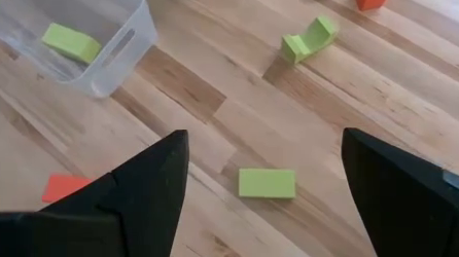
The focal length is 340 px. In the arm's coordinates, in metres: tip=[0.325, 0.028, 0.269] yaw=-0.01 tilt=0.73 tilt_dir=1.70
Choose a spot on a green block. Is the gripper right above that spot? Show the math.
Green block: pixel (268, 184)
Spot straight below the gripper: (279, 189)
Error right in the image: about -0.012 m
Error up in the image: about 0.006 m
Image right, in the arm's axes = (cos(yaw), sin(yaw)) = (cos(-0.01), sin(-0.01)) = (1.000, -0.010)
Image up, in the arm's axes = (-sin(yaw), cos(yaw)) = (0.010, 1.000)
Move = error right * image right + error up * image up = -0.012 * (1.000, -0.010) + 0.006 * (0.010, 1.000) = (-0.012, 0.006) m
Target = tip + move = (0.325, 0.028) + (-0.012, 0.006) = (0.313, 0.034) m
Distance to move = sqrt((-0.012)^2 + 0.006^2) = 0.013 m
Lined up (within 0.02 m)? 0.013 < 0.02, so yes
